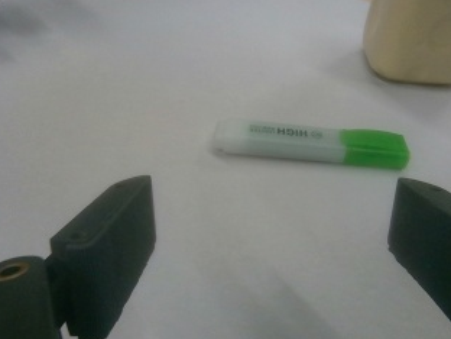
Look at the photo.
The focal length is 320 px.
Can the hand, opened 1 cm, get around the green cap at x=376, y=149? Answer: nope
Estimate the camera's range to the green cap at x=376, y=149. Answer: The green cap at x=376, y=149 sits 19.2 cm from the camera.
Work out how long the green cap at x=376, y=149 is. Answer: Tip to tip, the green cap at x=376, y=149 measures about 3.9 cm.
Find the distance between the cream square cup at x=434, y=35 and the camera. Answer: From where the picture was taken, the cream square cup at x=434, y=35 is about 23.2 cm away.
